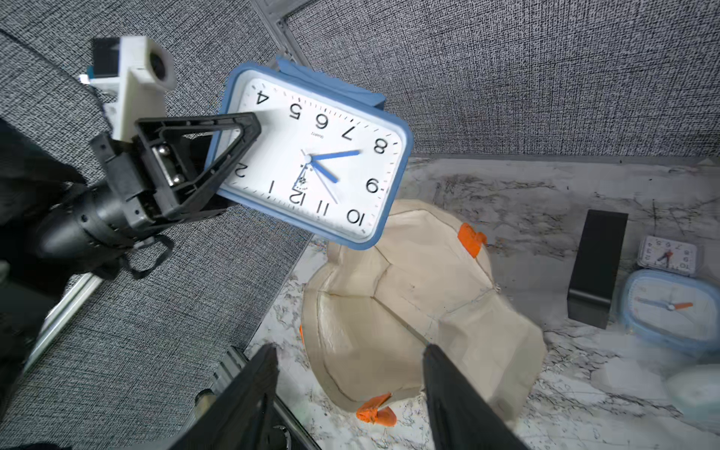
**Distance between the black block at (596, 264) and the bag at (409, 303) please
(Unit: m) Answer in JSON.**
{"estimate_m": 0.292}

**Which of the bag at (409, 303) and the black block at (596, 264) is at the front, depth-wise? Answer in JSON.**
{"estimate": "black block"}

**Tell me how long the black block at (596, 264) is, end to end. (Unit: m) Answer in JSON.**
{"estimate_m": 0.159}

